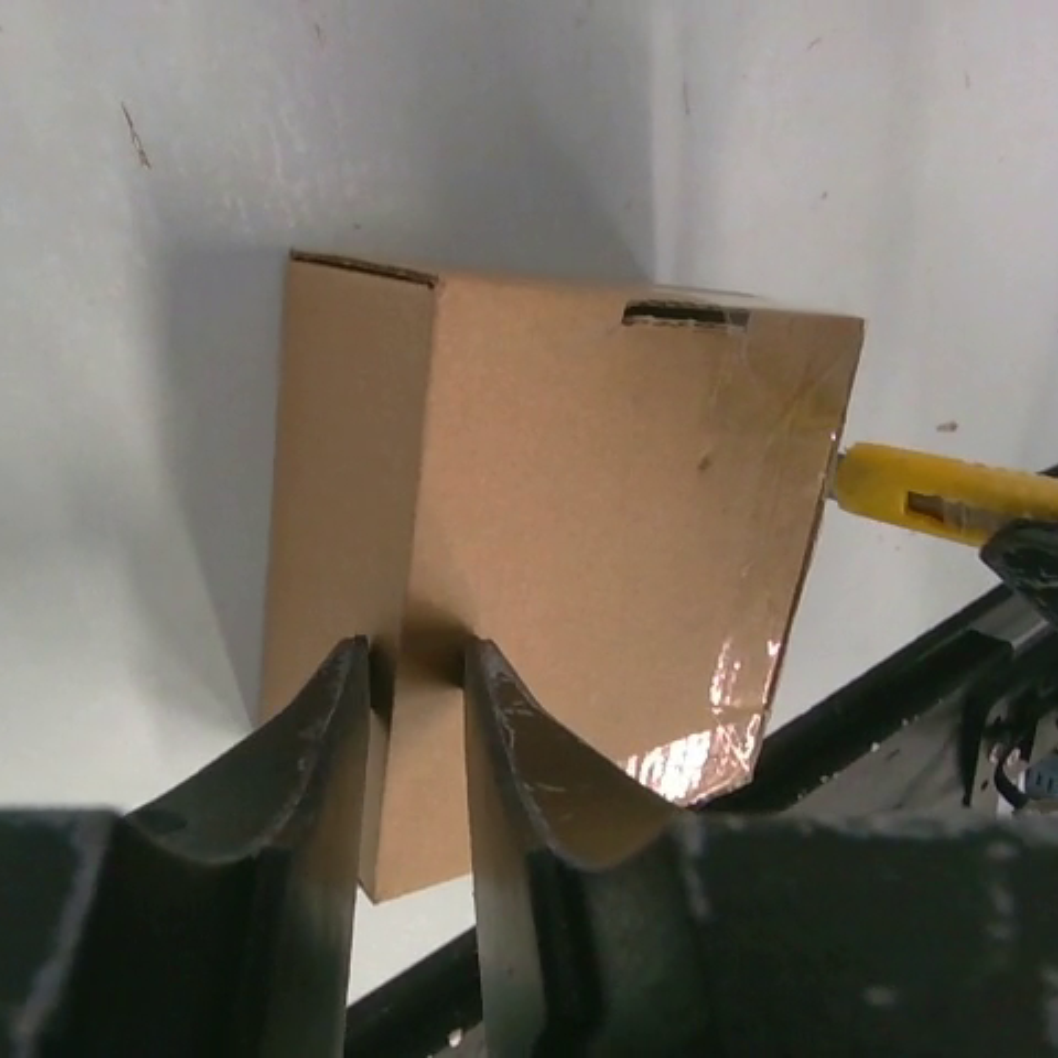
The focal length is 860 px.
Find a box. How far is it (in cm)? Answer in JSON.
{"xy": [563, 472], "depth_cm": 14.5}
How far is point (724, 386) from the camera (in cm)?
15.8
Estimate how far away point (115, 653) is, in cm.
18.0
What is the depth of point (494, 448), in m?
0.136
